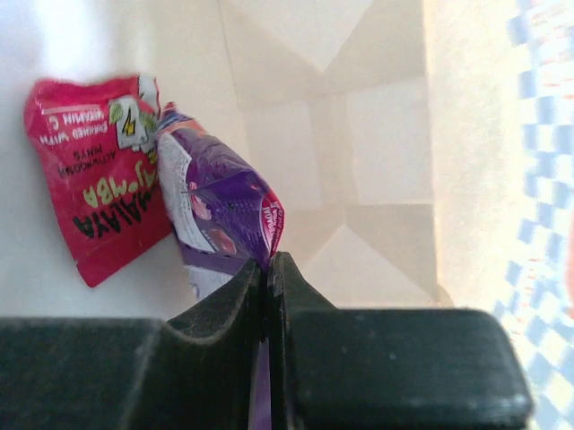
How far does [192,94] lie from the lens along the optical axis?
25.0cm

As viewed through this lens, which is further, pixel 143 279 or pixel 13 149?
pixel 143 279

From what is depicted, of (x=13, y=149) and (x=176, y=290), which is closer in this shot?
(x=13, y=149)

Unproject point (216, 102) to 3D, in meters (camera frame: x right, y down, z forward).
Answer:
(-0.054, -0.088, 0.268)

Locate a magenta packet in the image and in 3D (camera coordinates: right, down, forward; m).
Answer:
[94,170], at (-0.103, -0.025, 0.186)

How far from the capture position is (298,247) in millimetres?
294

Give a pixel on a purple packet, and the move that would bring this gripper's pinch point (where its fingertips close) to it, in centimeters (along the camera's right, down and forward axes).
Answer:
(224, 202), offset (-1.7, -2.3, -0.8)

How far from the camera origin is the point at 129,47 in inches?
8.28

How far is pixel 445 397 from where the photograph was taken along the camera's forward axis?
2.9cm

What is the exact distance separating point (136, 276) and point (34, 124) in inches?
4.15

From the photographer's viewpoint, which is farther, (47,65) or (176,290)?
(176,290)

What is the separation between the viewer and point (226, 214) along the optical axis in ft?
0.464

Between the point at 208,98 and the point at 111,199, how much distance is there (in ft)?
0.358

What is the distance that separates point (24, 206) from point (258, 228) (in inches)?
5.02

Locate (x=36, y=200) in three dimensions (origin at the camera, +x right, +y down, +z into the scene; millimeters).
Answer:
(-128, -9, 177)

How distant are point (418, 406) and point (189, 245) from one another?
0.484 feet

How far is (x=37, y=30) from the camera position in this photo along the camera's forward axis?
172 mm

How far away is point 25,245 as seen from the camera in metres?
0.174

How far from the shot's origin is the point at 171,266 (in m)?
0.247
